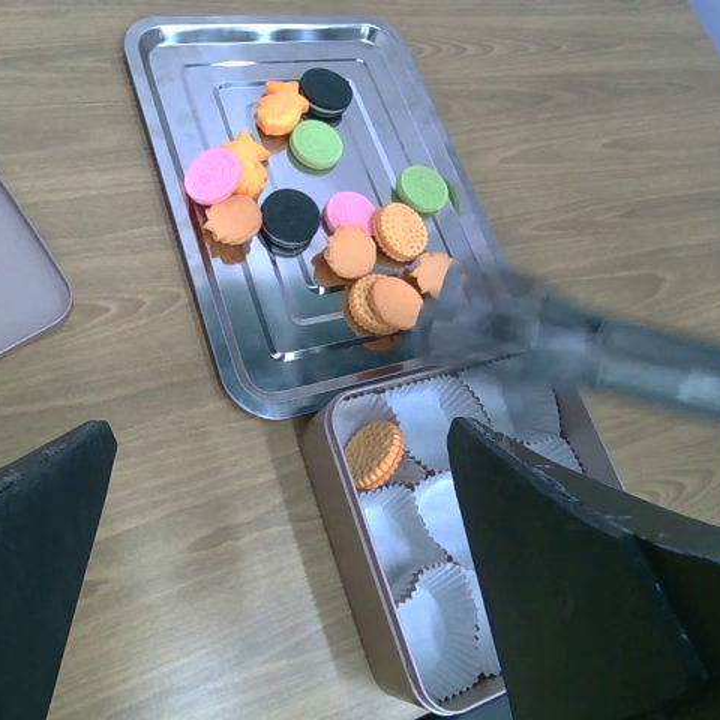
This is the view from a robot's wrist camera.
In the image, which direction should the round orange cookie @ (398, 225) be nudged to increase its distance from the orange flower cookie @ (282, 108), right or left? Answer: right
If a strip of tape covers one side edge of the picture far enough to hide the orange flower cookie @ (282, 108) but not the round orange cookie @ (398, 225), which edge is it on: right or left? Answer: left
